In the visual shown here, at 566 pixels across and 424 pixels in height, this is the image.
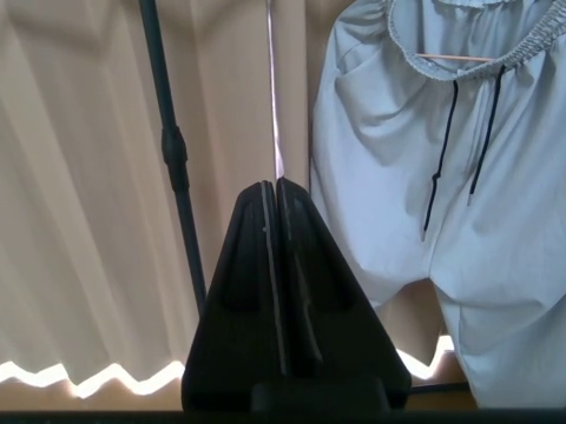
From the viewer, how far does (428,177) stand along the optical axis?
2.113 feet

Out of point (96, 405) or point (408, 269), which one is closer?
point (408, 269)

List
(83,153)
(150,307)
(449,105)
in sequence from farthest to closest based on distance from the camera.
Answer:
(150,307) > (83,153) > (449,105)

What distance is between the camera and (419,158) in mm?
655

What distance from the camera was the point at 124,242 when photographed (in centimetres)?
88.1

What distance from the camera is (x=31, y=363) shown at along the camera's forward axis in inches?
43.18

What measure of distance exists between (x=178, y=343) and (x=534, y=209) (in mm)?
923

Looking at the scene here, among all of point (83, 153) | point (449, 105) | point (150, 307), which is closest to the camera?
point (449, 105)

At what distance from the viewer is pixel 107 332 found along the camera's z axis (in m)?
1.06

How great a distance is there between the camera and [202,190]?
0.83 metres

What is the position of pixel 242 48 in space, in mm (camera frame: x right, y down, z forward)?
(-72, -284, 665)

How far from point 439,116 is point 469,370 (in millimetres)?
488

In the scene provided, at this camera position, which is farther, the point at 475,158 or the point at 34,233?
the point at 34,233

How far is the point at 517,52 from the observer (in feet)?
1.56

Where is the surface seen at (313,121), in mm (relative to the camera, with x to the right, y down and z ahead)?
(54, -170, 736)

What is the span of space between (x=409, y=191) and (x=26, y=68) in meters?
0.70

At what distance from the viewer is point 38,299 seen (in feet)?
3.12

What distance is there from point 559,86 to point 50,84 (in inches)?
30.02

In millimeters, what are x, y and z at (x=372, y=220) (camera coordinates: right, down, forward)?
(161, 16, 729)

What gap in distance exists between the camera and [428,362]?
1184mm

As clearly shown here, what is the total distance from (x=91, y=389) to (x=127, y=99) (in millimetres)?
933

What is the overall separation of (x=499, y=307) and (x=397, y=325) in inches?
19.45

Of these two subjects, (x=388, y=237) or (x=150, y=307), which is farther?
(x=150, y=307)
